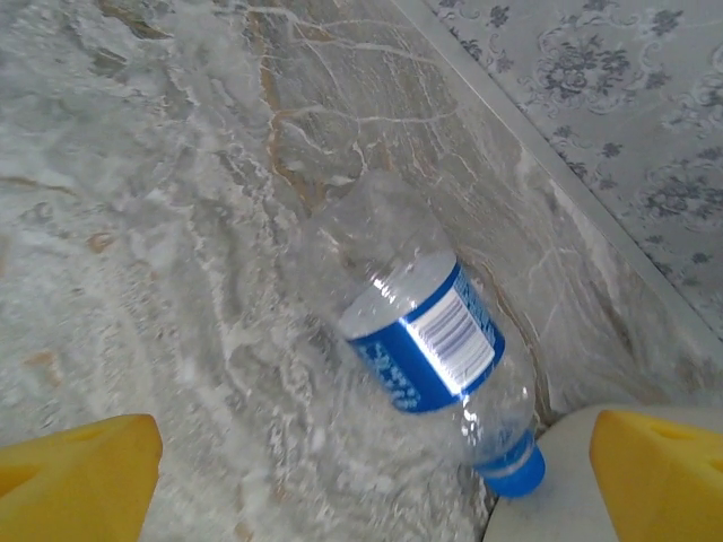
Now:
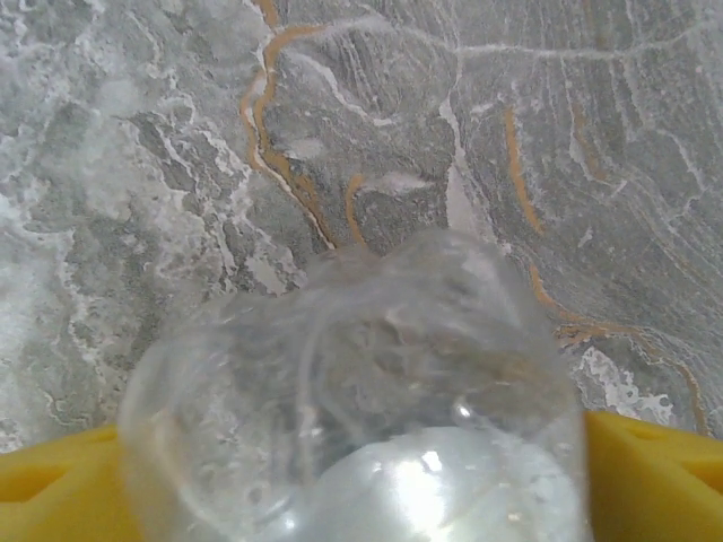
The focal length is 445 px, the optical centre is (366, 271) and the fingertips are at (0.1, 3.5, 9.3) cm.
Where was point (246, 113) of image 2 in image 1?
[267, 149]
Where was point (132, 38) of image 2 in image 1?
[213, 117]
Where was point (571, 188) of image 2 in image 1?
[417, 180]
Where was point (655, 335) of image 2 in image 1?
[468, 249]
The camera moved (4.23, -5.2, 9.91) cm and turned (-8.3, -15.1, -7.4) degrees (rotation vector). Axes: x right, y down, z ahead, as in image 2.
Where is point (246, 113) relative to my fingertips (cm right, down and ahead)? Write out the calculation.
In image 1: (267, 149)
Lens distortion: small
Without the rotation = (267, 149) rotated by (8.3, 15.1, 7.4) degrees = (405, 75)
Parallax in x = 405 - 246 = 159 px
Pixels from centre = 405 - 366 = 39 px
Depth = (focal length × move right - pixels from centre × move ahead) / parallax = (445 × 4.23 - 39 × 9.91) / 159 = (1882.35 - 386.49) / 159 = 1495.86 / 159 = 9.4 cm
Right of the camera = (x - centre x) × depth / focal length = (246 - 366) × 9.4 / 445 = -2.5 cm
Down from the camera = (y - centre y) × depth / focal length = (113 - 271) × 9.4 / 445 = -3.3 cm
From the fingertips = (right, down, depth) - fingertips = (-2.5, -3.3, 9.4) - (0.1, 3.5, 9.3) = (-2.6, -6.8, 0.1) cm
Between the fingers? no
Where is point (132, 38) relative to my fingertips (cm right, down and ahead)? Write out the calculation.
In image 1: (213, 117)
Lens distortion: small
Without the rotation = (213, 117) rotated by (8.3, 15.1, 7.4) degrees = (355, 38)
Parallax in x = 355 - 132 = 223 px
Pixels from centre = 355 - 366 = -11 px
Depth = (focal length × move right - pixels from centre × move ahead) / parallax = (445 × 4.23 - (-11) × 9.91) / 223 = (1882.35 - (-109.01)) / 223 = 1991.36 / 223 = 8.9 cm
Right of the camera = (x - centre x) × depth / focal length = (132 - 366) × 8.9 / 445 = -4.7 cm
Down from the camera = (y - centre y) × depth / focal length = (38 - 271) × 8.9 / 445 = -4.7 cm
From the fingertips = (right, down, depth) - fingertips = (-4.7, -4.7, 8.9) - (0.1, 3.5, 9.3) = (-4.8, -8.2, -0.4) cm
Between the fingers? no
